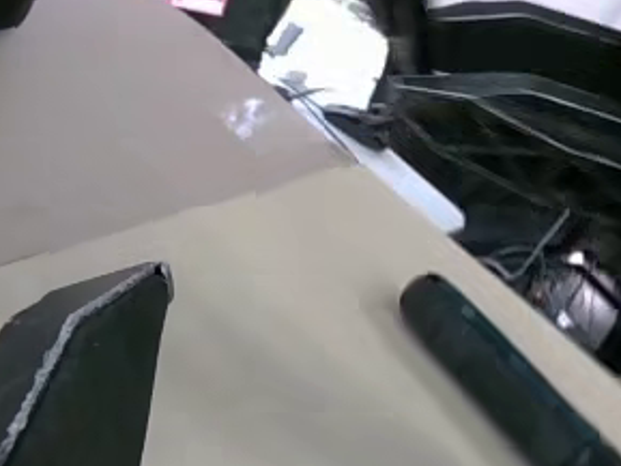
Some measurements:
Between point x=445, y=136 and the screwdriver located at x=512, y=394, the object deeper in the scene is the screwdriver located at x=512, y=394.
